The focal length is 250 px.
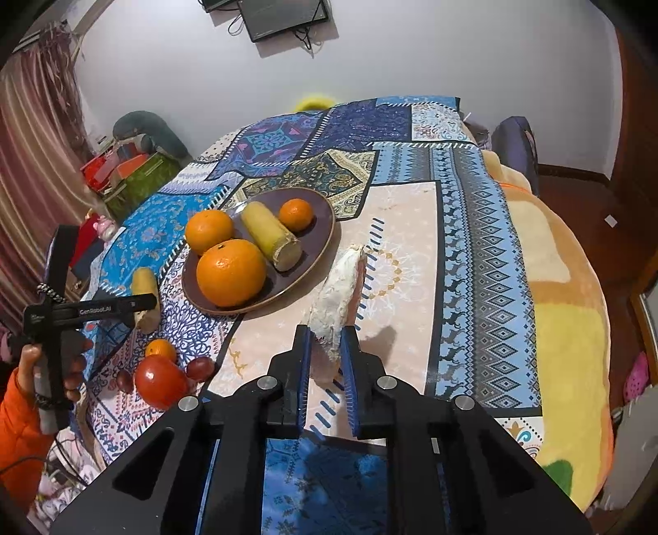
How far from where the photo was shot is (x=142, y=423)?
159mm

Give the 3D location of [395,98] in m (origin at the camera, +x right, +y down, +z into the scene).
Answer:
(0.166, -0.391, 0.457)

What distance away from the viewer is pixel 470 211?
237 mm

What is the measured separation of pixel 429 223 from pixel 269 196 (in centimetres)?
21.3

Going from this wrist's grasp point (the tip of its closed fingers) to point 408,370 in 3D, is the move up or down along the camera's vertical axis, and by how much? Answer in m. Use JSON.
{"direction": "down", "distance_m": 0.031}

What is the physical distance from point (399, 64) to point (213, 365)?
53.77 inches

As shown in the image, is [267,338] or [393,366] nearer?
[393,366]

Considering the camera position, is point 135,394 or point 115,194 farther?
point 115,194

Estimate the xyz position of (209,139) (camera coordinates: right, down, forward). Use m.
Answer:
(-0.695, -0.831, 1.328)

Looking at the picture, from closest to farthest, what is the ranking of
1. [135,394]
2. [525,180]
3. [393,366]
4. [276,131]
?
1. [393,366]
2. [135,394]
3. [525,180]
4. [276,131]

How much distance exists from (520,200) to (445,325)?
19.6 centimetres

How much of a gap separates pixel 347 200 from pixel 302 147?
0.230 m

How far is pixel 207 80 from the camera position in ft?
3.373

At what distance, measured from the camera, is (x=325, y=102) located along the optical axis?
111.0 cm

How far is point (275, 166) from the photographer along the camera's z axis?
1.467 ft

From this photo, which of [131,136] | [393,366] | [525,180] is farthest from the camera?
[131,136]

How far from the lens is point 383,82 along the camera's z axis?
38.24 inches

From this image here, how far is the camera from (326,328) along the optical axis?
0.385ft

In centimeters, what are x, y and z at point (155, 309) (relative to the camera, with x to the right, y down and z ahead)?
(-18.8, 4.2, 24.4)

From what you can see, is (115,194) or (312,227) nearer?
(312,227)

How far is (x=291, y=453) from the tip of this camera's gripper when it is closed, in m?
0.087

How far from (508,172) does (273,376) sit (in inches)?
18.14

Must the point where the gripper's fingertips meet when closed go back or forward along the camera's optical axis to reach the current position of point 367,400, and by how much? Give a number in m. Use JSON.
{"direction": "back", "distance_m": 0.057}

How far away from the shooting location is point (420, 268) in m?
0.215

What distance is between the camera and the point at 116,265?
0.356 metres

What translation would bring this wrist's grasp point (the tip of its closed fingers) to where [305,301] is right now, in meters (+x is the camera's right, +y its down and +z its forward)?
(-0.015, -0.011, 0.095)

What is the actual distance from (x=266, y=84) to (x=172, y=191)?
99.5 cm
